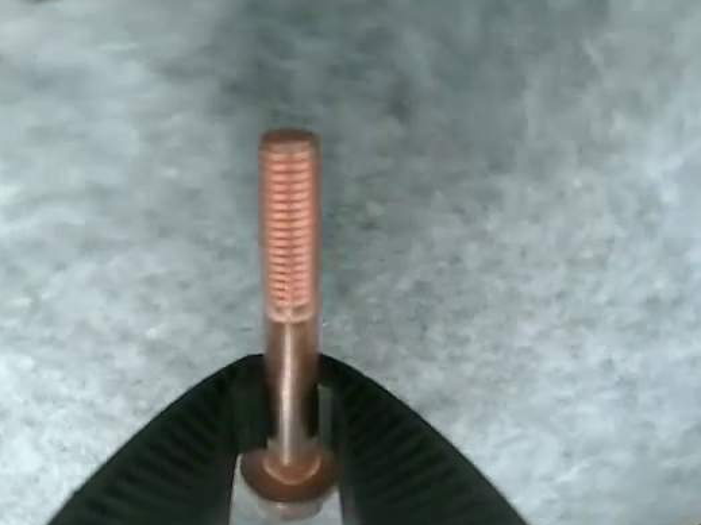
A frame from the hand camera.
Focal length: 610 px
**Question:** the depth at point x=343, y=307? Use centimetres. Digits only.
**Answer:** 14.3

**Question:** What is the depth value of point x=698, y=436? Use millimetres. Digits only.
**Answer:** 173

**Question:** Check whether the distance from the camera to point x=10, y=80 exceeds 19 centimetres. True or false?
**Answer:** False

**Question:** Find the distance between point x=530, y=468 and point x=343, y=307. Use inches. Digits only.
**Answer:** 3.3

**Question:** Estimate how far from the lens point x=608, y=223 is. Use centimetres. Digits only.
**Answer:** 12.8

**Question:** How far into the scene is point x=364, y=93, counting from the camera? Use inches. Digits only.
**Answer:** 4.3

